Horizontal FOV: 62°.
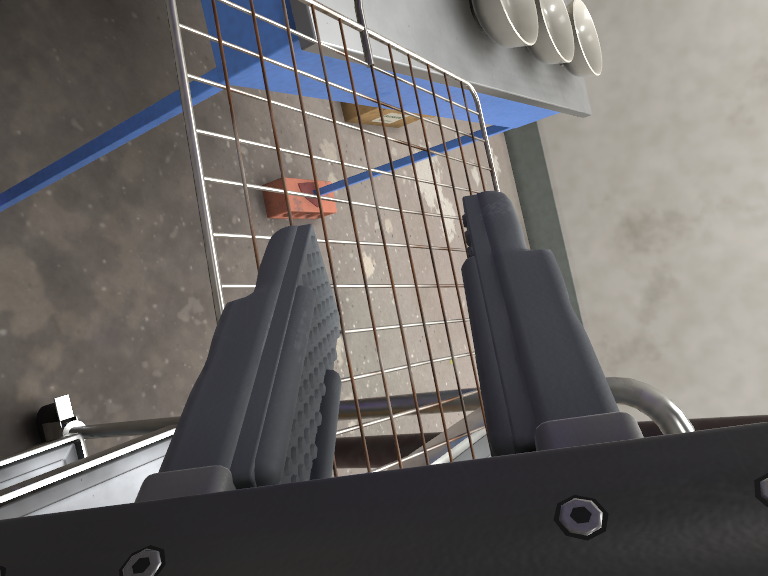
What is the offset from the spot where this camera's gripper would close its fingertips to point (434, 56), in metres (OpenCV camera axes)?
(0.056, -0.266, 0.595)

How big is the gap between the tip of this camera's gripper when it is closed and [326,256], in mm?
1597

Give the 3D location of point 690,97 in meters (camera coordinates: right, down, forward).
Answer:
(1.182, -0.735, 2.454)

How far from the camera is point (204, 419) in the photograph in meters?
0.10

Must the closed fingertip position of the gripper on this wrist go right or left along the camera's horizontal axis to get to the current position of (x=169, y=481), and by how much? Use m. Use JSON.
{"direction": "left", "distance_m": 0.032}

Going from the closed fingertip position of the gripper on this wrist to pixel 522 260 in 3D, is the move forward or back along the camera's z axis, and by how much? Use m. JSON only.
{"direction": "back", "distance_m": 0.039}

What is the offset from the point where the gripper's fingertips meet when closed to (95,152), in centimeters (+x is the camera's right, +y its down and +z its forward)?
(-37.2, -16.7, 66.1)

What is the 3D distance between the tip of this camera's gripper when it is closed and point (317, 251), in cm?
2.0

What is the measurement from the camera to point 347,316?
1767 millimetres

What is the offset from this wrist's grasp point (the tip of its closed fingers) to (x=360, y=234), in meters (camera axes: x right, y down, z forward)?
(-0.073, -0.152, 1.730)

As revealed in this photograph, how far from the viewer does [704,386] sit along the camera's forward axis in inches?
101.41

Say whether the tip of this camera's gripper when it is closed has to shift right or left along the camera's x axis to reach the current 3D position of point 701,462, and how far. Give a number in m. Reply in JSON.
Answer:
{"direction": "right", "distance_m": 0.027}

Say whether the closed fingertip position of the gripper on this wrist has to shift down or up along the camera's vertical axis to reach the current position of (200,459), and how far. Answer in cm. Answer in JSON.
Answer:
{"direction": "down", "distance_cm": 3.1}

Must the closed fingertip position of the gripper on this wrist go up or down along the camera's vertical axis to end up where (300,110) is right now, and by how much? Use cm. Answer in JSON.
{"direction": "up", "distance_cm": 6.9}

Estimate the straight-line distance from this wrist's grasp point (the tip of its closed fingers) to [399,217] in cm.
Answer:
193.0

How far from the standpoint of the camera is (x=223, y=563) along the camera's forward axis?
62 mm

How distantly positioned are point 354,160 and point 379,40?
161.0 cm

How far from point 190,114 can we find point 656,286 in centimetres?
268.4

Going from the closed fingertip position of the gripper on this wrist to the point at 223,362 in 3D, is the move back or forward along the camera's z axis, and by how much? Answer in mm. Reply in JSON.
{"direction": "back", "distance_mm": 46}

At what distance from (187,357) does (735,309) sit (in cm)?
211.5
